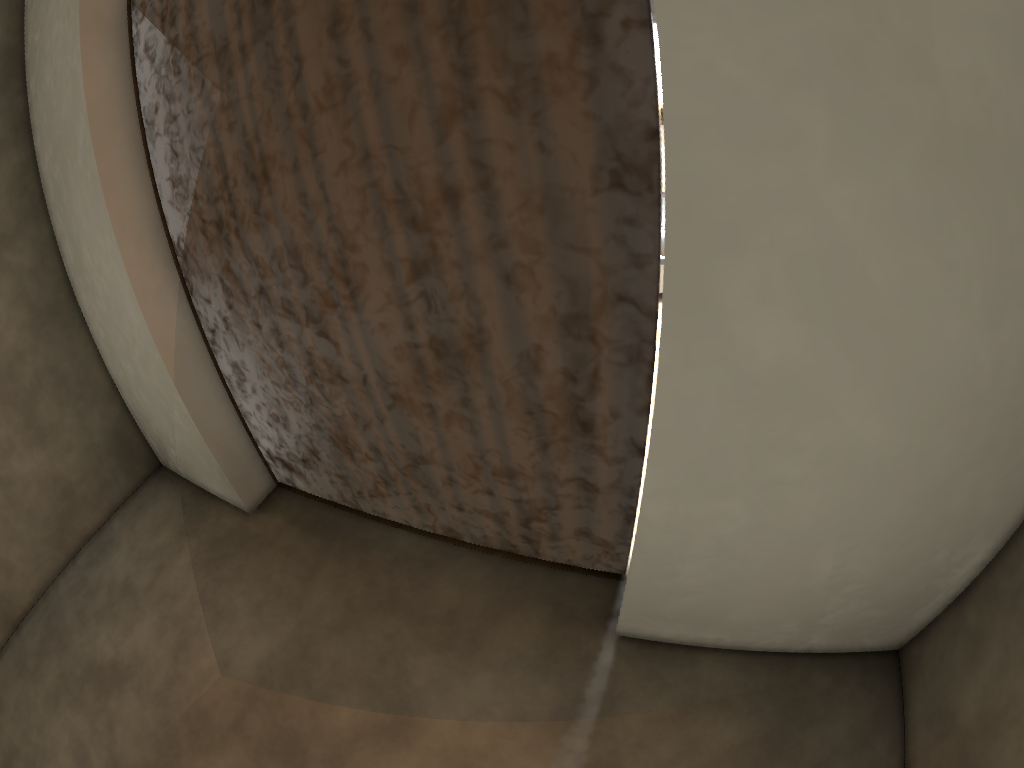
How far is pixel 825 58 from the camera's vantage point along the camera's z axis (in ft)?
0.490

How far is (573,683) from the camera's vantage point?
1.654ft

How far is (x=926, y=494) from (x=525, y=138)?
19.94 inches

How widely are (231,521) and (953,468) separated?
1.216m

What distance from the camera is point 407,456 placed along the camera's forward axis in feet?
2.124

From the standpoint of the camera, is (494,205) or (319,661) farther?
(319,661)

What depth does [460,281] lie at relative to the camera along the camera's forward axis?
444 mm

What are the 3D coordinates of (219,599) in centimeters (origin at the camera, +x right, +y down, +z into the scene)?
(-57.2, 42.2, 63.2)

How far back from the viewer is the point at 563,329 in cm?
43.6

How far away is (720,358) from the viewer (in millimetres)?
283

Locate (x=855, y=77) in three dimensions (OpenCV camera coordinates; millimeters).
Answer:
(200, -179, 147)

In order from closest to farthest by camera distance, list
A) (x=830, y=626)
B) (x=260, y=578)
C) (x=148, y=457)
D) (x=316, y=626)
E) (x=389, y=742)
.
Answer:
(x=830, y=626) < (x=389, y=742) < (x=316, y=626) < (x=260, y=578) < (x=148, y=457)

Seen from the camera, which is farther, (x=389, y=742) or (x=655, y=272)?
(x=389, y=742)

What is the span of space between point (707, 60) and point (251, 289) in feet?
2.109

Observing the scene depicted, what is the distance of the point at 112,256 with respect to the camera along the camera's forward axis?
19.84 inches

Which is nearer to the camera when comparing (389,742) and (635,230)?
(635,230)

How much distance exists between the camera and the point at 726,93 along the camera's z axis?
0.615ft

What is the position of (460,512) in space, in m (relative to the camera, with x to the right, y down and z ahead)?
(-0.085, 0.212, 0.685)

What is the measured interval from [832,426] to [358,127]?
0.523m

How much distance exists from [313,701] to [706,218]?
0.767 metres

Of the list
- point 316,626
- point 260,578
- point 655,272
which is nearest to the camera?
point 655,272

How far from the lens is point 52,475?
636 mm

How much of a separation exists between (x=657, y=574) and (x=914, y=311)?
0.379m
